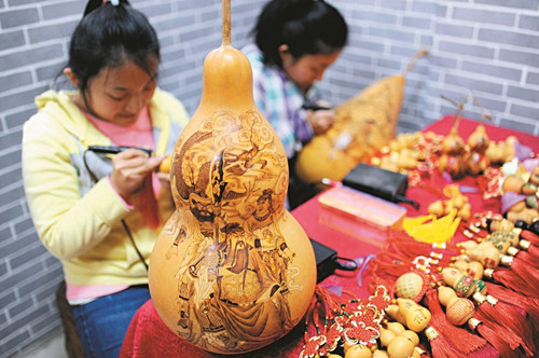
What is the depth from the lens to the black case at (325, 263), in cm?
85.9
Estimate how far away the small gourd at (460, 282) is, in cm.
77.6
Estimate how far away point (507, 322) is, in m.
0.75
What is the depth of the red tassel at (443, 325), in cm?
72.4
